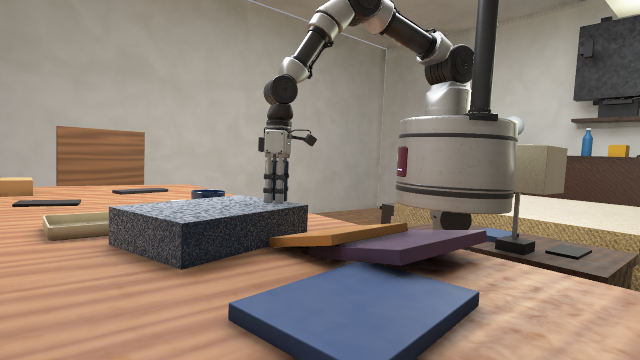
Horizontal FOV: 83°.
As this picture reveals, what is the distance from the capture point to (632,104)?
155.85 inches

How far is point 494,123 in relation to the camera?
95.4cm

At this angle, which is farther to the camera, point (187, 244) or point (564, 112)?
point (564, 112)

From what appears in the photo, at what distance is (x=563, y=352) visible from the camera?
39.5 cm

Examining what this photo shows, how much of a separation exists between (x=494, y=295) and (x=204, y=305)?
427 millimetres

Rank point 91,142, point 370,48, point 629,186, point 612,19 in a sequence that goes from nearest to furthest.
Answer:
point 91,142, point 629,186, point 612,19, point 370,48

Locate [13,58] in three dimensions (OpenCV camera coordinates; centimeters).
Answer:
(-287.4, -113.9, 339.4)

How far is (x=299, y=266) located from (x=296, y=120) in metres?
5.05

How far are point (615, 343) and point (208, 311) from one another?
485mm

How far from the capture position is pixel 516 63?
5027 millimetres

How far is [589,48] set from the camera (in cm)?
397.7

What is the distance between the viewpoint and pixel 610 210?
2233 mm

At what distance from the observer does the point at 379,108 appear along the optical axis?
268.15 inches

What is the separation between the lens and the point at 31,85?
349.4 cm

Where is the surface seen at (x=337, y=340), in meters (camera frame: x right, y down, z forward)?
(0.017, 0.157, 0.354)

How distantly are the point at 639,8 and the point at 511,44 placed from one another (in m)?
2.74

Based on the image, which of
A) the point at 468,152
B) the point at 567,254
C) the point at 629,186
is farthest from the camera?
the point at 629,186

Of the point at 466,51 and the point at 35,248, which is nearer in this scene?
the point at 35,248

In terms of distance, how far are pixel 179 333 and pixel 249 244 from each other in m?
0.34

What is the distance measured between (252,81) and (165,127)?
4.492ft

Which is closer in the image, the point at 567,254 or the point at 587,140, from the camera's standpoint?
the point at 567,254

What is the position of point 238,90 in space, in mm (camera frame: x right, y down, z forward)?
(-1106, -1214, 4909)

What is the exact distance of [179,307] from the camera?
1.514ft
